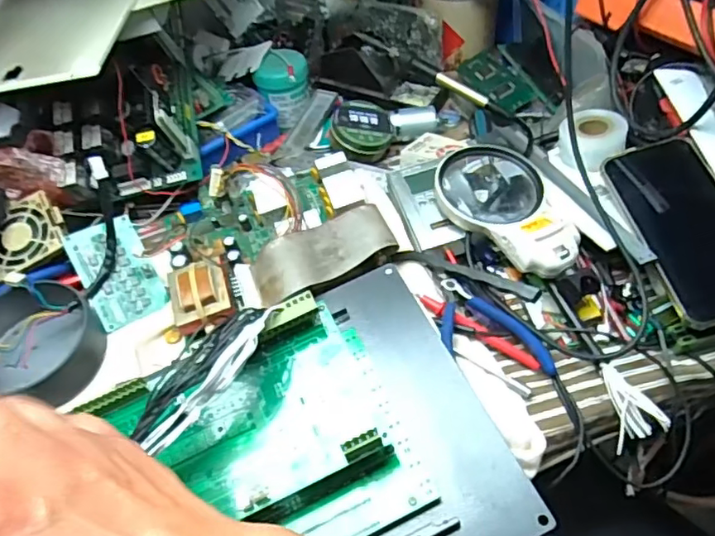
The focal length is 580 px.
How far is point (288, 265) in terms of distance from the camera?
18.18 inches

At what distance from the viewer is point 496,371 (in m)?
0.447

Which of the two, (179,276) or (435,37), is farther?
(435,37)

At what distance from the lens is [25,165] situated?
52.3 centimetres

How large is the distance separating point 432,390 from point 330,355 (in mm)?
78

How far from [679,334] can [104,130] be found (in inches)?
20.85

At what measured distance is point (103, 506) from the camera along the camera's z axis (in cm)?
20.4

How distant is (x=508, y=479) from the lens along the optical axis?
1.213 ft

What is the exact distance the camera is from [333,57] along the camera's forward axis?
681 mm

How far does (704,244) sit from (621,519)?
476mm

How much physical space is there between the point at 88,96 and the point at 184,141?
3.80 inches

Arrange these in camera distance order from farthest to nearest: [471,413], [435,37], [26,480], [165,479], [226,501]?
[435,37] → [471,413] → [226,501] → [165,479] → [26,480]

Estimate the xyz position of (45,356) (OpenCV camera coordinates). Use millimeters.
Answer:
(-264, 75, 487)

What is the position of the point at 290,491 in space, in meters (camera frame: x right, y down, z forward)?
(-0.040, 0.136, 0.350)

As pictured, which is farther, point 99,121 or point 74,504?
point 99,121

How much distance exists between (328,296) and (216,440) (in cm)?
14.1

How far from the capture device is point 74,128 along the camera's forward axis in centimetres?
54.2

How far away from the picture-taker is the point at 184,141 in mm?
548

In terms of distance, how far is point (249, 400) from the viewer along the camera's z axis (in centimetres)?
39.2

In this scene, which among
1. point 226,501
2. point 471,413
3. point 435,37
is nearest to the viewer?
point 226,501

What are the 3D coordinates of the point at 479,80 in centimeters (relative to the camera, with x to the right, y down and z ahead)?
(14.1, -21.6, 66.4)

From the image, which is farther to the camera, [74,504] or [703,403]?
[703,403]

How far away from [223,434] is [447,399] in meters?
0.155
